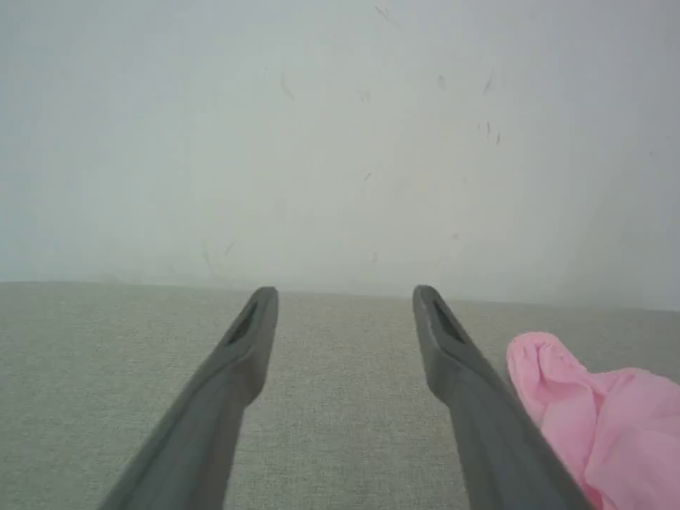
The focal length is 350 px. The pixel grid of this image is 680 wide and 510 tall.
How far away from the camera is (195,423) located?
0.203ft

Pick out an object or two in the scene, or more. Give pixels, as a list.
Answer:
- garment (643, 425)

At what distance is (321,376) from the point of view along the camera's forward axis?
0.290m

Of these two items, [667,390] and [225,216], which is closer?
[667,390]

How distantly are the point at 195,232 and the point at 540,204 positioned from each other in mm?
534

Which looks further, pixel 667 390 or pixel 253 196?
pixel 253 196

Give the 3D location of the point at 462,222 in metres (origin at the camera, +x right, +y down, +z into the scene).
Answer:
(0.193, -0.051, 0.541)

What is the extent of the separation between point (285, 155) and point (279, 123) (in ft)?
0.141

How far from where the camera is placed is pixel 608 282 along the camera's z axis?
1.981 ft

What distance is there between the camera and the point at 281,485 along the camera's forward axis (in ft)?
0.681

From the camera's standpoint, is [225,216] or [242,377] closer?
[242,377]

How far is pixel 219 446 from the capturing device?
2.51 inches

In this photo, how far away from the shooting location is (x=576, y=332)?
1.270ft

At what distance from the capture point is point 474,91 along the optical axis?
1.484 ft

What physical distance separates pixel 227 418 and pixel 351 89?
45.6cm

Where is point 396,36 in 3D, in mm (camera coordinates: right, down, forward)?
(70, -273, 422)

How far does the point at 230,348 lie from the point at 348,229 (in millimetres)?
468

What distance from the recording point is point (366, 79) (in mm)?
445
